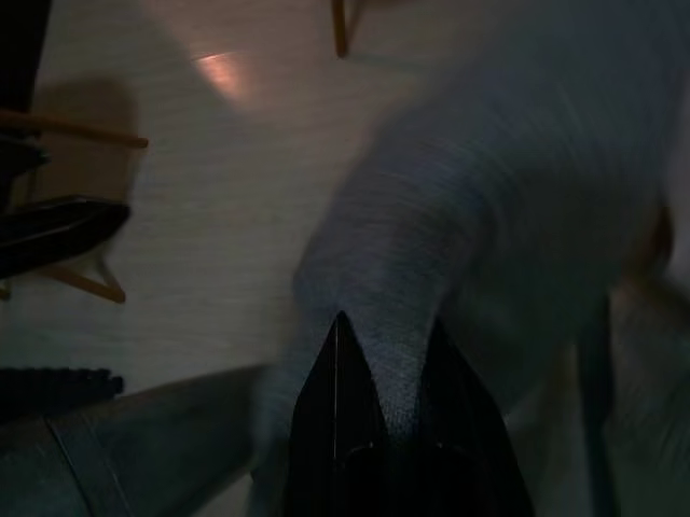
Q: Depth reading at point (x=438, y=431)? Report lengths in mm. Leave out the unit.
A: 67
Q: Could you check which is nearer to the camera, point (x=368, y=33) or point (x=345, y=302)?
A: point (x=345, y=302)
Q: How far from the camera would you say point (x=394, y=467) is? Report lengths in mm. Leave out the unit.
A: 67
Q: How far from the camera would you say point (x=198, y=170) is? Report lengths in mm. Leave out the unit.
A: 909
